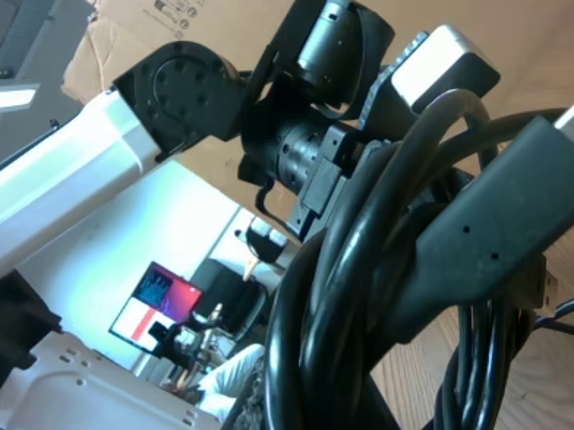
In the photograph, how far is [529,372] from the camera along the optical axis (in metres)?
0.408

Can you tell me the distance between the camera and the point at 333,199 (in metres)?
0.239

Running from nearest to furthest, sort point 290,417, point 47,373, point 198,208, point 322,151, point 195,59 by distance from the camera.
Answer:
point 290,417 → point 322,151 → point 195,59 → point 47,373 → point 198,208

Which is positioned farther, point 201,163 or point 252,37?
point 201,163

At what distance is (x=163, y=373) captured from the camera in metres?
2.914

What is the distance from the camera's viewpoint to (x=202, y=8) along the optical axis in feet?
2.722

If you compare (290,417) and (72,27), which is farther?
(72,27)

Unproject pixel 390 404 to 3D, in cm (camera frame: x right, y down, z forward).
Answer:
(13.1, 23.9, 59.3)

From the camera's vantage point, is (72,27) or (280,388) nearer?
(280,388)

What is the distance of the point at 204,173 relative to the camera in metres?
0.900

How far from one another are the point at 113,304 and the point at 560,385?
3.851 metres

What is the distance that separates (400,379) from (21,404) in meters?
0.425

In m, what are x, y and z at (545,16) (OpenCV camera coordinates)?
(0.460, -0.354, 0.798)

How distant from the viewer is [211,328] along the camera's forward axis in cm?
312.7

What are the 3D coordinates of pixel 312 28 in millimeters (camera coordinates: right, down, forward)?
(17, -119, 301)

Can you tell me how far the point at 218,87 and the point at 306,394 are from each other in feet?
0.806

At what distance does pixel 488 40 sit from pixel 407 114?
0.683 m

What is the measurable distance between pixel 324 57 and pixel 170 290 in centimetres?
298.4

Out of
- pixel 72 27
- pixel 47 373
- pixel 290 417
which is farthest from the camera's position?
pixel 72 27

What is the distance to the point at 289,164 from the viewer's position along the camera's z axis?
0.297 m

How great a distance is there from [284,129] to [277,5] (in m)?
0.602

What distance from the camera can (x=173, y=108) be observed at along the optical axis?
0.296 meters

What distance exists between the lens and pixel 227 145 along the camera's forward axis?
887 mm
